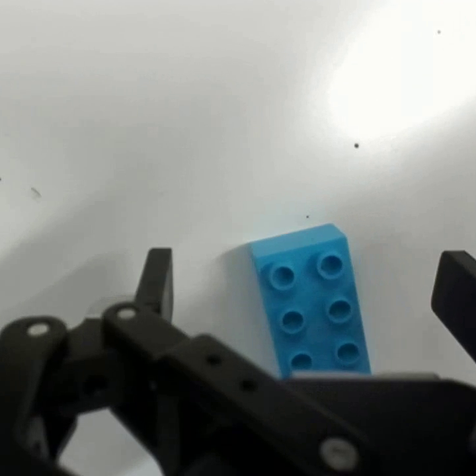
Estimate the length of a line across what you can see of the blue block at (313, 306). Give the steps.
True size ≈ 3.4 cm
Endpoints: (266, 316), (357, 297)
Apparent size = √((357 - 266)² + (316 - 297)²) = 93 px
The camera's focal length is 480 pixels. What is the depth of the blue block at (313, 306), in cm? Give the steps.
Distance = focal length · true size / apparent size = 480 · 3.4 / 93 = 17.5 cm
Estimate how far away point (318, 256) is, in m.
0.17
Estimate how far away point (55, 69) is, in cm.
17.9
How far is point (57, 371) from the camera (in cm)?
10.1
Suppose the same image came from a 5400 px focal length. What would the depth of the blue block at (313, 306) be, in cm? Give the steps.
Distance = focal length · true size / apparent size = 5400 · 3.4 / 93 = 197.4 cm
